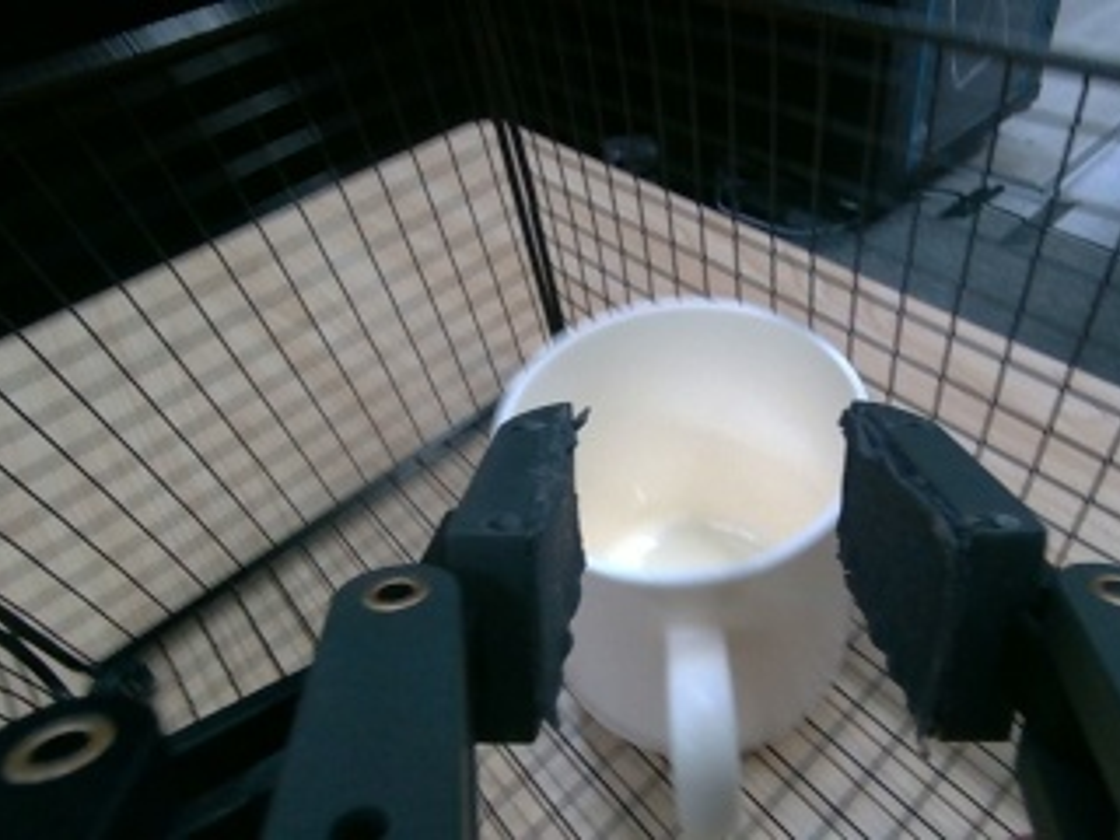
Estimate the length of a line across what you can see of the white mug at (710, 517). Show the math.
Actual size: about 10.9 cm
Opposite edges: (653, 304), (770, 737)
Size in pixels = sqrt((770 - 653)^2 + (737 - 304)^2) = 449 px
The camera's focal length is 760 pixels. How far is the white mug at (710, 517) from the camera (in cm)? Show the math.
Distance from the camera = focal length * actual size / size in pixels = 760 * 10.9 / 449 = 18.4 cm
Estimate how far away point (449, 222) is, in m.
0.433
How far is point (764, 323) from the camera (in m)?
0.186
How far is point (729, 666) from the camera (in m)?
0.153
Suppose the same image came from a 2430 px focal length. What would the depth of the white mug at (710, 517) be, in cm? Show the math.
Distance from the camera = focal length * actual size / size in pixels = 2430 * 10.9 / 449 = 59.0 cm
